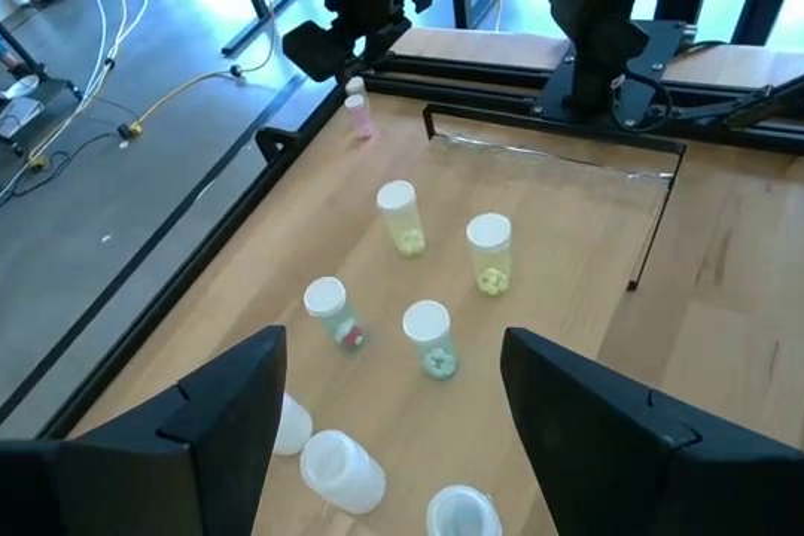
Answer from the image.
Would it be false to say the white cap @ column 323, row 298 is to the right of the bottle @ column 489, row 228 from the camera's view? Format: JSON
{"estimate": "yes"}
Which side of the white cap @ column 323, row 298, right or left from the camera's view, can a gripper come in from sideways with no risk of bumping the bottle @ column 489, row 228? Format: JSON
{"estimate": "left"}
